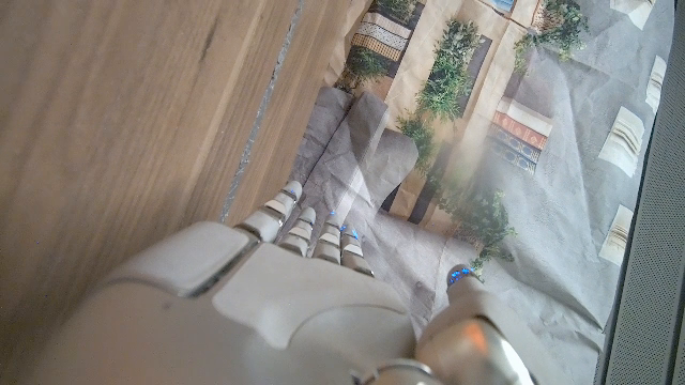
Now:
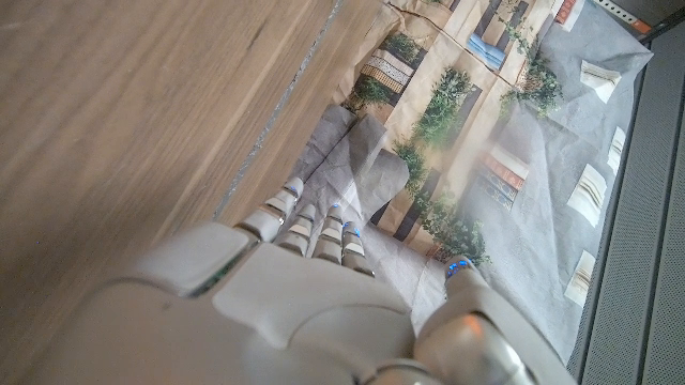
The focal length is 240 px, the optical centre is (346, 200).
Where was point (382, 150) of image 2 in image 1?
[385, 130]
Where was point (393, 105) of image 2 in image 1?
[392, 76]
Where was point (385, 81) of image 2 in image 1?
[380, 50]
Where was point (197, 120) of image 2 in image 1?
[153, 167]
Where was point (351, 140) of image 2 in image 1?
[350, 124]
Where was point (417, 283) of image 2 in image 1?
[438, 265]
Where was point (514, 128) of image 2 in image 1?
[533, 79]
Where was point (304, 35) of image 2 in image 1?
[275, 22]
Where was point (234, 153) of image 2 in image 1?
[216, 181]
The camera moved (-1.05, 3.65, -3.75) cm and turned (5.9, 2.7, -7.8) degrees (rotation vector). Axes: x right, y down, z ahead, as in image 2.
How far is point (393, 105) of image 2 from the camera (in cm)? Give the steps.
In image 1: (392, 76)
Lens distortion: small, but non-square pixels can throw off triangulation
Estimated depth ≈ 61.7 cm
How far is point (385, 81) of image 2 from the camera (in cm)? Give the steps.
In image 1: (380, 50)
Lens distortion: small, but non-square pixels can throw off triangulation
Estimated depth ≈ 63.1 cm
